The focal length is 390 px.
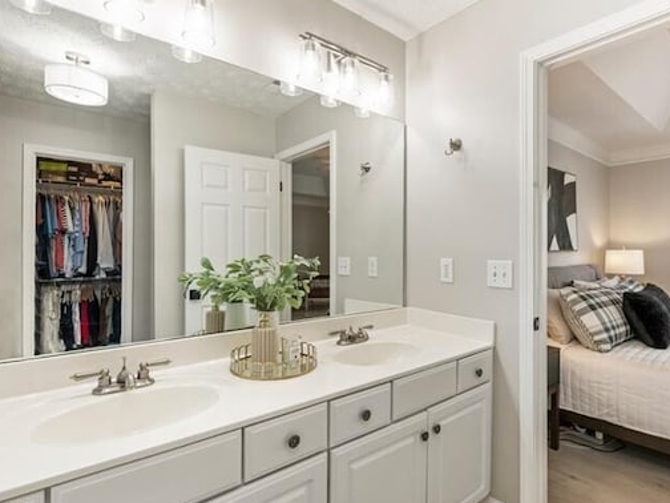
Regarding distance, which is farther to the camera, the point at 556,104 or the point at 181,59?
the point at 556,104

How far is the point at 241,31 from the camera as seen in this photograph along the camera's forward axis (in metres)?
1.61

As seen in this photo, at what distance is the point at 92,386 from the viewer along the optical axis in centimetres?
128

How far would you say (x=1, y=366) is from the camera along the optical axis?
1205 mm

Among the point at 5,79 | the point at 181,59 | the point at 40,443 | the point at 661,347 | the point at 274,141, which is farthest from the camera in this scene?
the point at 661,347

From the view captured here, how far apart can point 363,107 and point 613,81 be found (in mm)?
1932

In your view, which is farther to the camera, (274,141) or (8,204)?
(274,141)

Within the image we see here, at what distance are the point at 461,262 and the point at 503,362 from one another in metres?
0.50

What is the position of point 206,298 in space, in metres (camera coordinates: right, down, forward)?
(-0.49, 0.18, 1.55)

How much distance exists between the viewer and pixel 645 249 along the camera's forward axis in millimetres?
4164

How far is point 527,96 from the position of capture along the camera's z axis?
1.60 metres

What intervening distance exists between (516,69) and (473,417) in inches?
60.7

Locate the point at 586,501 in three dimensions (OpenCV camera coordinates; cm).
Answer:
(127, 126, 186)

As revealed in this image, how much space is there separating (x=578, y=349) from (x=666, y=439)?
64 centimetres

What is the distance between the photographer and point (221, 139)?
5.50 ft

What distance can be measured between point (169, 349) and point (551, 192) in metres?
3.32

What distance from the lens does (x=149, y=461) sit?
0.90 meters

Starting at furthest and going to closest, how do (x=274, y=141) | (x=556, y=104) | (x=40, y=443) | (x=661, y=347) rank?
(x=556, y=104), (x=661, y=347), (x=274, y=141), (x=40, y=443)

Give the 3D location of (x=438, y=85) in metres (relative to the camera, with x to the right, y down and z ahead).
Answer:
(0.55, -0.87, 2.01)

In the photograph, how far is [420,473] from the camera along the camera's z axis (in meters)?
1.45

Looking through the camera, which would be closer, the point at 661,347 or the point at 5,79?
the point at 5,79

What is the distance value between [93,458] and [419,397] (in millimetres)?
1018

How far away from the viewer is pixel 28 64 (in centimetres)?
127
